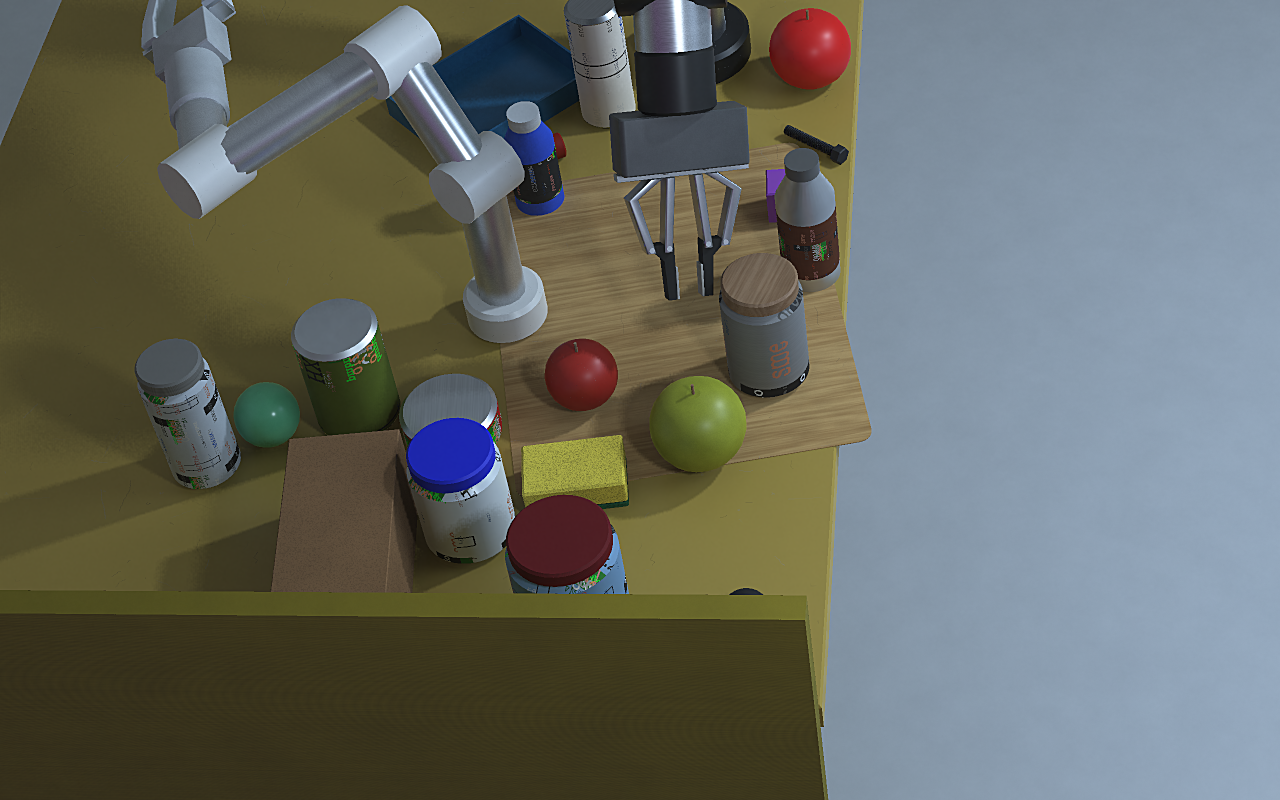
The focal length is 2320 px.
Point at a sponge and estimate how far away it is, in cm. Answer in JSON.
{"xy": [577, 471], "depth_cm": 191.9}
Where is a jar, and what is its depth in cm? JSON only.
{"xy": [764, 325], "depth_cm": 191.8}
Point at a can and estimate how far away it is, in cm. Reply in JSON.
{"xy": [599, 60], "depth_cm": 218.9}
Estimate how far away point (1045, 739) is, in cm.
249.1
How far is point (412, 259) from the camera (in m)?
2.162
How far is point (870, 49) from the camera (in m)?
3.305
